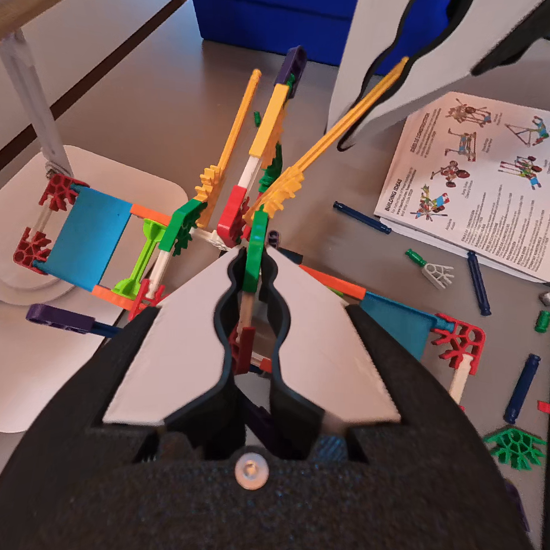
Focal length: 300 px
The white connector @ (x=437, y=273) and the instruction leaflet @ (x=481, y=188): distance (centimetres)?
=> ~9.6 centimetres
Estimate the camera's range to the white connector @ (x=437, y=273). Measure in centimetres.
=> ~25.3 centimetres
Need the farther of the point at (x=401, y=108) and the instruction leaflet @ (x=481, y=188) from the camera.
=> the instruction leaflet @ (x=481, y=188)
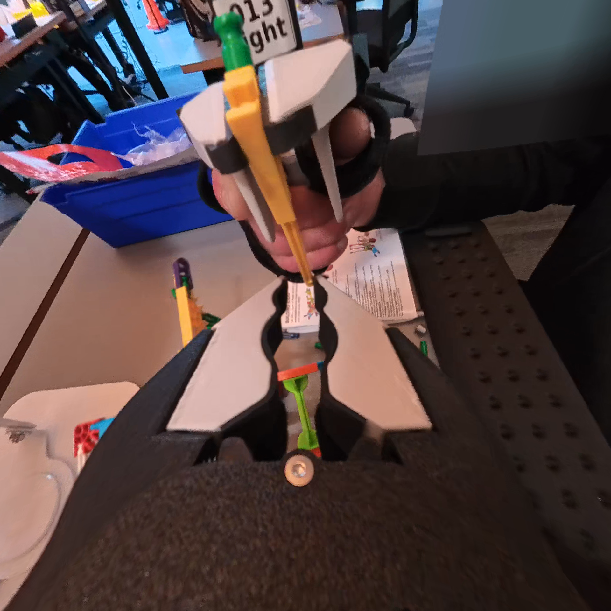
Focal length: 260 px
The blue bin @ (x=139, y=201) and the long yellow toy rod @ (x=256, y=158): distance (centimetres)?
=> ~36.9 centimetres
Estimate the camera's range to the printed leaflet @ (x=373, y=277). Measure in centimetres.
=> ~29.3 centimetres
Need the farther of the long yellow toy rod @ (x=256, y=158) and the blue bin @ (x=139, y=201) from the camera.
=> the blue bin
